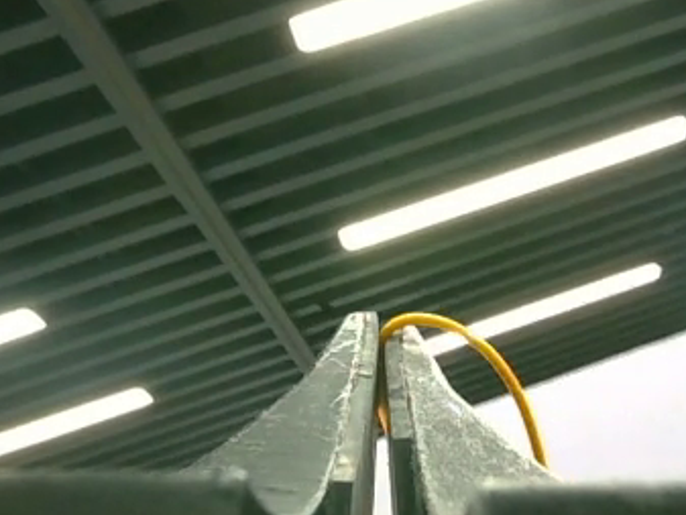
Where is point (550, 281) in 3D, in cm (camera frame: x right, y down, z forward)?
(82.3, 9.6, 312.4)

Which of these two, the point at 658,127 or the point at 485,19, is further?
the point at 658,127

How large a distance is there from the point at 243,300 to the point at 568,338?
1.57 metres

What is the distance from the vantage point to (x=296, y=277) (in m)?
2.66

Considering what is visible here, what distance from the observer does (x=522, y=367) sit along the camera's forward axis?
11.518ft

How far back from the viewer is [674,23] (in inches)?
79.11

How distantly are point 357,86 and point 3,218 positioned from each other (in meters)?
1.02

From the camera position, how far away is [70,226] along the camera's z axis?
2175mm

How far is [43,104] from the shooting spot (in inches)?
75.24

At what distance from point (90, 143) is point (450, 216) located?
1115mm

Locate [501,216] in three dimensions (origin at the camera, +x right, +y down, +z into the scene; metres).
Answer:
(0.538, -0.138, 2.676)

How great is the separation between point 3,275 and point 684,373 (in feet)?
6.68

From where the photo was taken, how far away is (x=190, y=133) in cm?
196.9

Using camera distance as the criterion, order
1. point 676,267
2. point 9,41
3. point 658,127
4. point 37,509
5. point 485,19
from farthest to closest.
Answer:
point 676,267
point 658,127
point 485,19
point 9,41
point 37,509

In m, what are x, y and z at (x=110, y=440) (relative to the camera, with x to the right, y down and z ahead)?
(-0.924, 0.731, 3.264)

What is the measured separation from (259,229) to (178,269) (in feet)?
1.09

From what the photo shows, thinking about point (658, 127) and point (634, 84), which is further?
point (658, 127)

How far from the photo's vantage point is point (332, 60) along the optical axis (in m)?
1.91

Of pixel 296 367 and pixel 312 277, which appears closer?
pixel 312 277

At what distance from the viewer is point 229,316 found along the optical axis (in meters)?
2.75

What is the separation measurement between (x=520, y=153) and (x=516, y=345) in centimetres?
123.4

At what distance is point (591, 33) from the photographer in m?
2.02

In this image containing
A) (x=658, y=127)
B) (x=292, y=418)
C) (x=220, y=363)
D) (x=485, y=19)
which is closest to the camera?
(x=292, y=418)
